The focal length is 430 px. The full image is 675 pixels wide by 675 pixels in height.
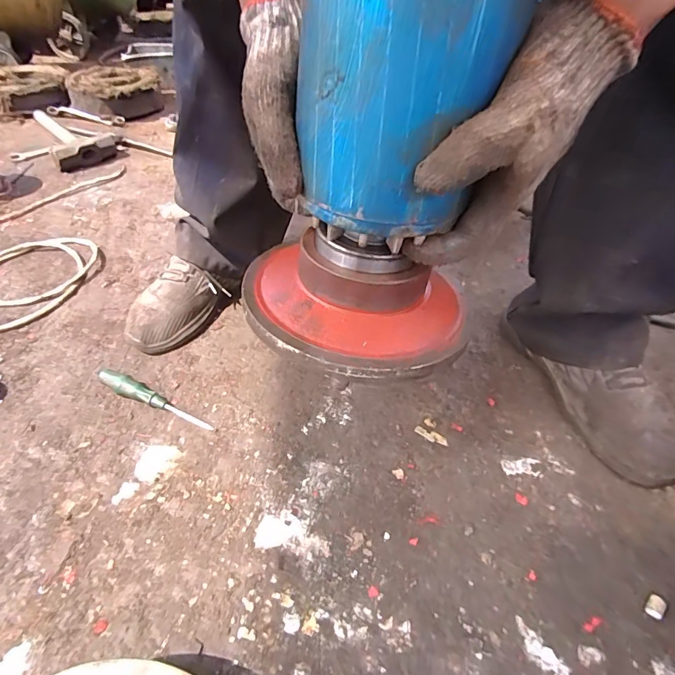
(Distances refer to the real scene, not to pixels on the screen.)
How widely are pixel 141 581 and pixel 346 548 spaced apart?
188 millimetres

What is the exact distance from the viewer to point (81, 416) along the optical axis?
47.7cm

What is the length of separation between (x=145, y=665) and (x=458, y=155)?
0.383 m

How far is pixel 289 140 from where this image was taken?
29.3cm

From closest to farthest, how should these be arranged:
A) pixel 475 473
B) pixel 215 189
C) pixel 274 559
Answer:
pixel 274 559 → pixel 475 473 → pixel 215 189

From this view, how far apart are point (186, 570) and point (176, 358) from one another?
0.270 m

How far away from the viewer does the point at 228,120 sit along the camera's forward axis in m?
0.470

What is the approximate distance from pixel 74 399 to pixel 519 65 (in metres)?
0.532

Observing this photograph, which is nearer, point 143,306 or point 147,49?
point 143,306

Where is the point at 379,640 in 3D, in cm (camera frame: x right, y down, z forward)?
(3.2, 24.9, 35.3)

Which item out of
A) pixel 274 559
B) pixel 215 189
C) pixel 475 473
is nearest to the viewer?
pixel 274 559

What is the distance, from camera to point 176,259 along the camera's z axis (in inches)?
23.75

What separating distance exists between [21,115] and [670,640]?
154.3 centimetres

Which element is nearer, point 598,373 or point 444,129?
point 444,129

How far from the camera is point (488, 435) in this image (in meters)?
0.508

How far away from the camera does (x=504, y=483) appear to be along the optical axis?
0.467 m

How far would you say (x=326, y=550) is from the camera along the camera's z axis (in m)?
0.403

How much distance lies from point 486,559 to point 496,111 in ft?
1.214

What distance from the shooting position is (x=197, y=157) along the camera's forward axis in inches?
20.27

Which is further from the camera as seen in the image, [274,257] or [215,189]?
[215,189]

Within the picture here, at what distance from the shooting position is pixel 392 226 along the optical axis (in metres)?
0.295

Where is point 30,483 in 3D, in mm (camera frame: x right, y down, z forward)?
(-316, 150, 410)

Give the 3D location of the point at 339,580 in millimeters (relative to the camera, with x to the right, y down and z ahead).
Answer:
(0, 219, 385)
